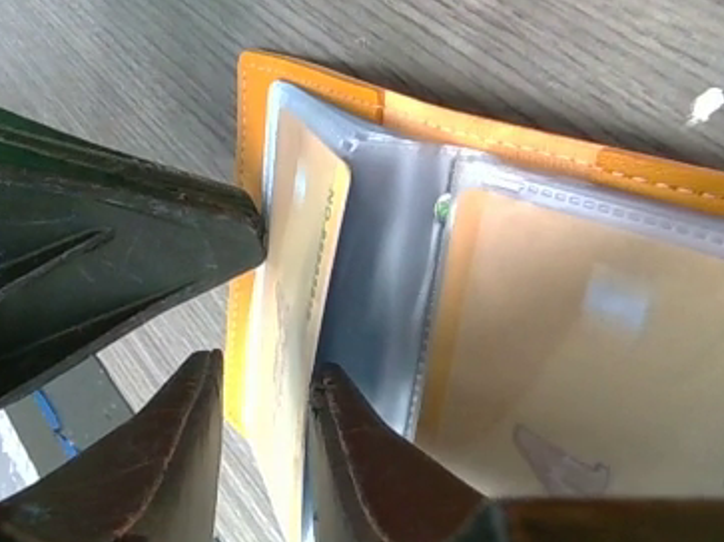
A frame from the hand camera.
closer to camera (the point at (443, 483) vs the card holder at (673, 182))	The point at (443, 483)
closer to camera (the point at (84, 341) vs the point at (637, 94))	The point at (637, 94)
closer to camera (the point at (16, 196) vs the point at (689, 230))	The point at (689, 230)
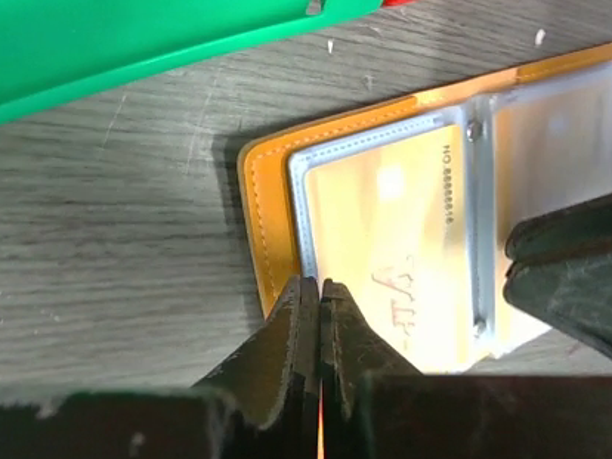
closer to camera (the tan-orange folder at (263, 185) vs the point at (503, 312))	The tan-orange folder at (263, 185)
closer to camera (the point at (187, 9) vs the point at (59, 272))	The point at (187, 9)
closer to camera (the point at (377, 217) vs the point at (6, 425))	The point at (6, 425)
